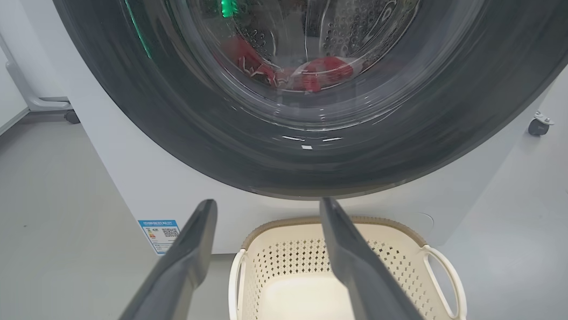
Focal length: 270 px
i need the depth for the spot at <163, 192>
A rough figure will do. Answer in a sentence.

The spot at <163, 192> appears at a camera distance of 380 mm.

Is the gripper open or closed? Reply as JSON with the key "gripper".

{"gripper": "open"}

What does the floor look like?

Smooth and grey

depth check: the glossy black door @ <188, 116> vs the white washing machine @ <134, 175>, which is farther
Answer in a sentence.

Ranking the glossy black door @ <188, 116> and the white washing machine @ <134, 175> by depth, the farther comes out as the white washing machine.

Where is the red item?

Inside the washing machine

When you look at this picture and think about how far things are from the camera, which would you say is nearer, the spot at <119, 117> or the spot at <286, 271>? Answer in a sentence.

Comparing the spot at <119, 117> with the spot at <286, 271>, the nearer to the camera is the spot at <119, 117>.

